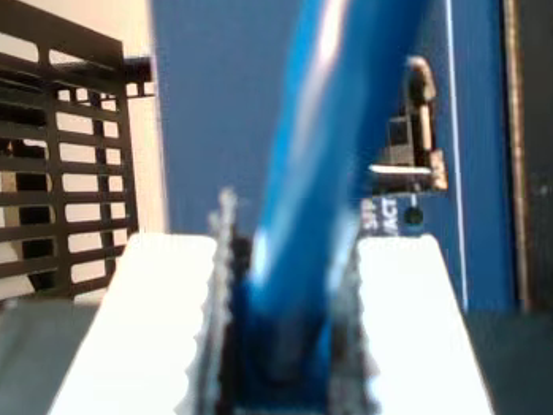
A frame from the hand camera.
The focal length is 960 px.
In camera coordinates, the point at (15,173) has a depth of 42 centimeters.
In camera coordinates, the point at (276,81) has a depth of 12 centimeters.
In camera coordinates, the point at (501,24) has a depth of 12 centimeters.
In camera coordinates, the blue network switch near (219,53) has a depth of 12 centimeters.
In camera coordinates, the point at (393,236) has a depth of 12 centimeters.
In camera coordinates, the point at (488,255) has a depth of 12 centimeters.
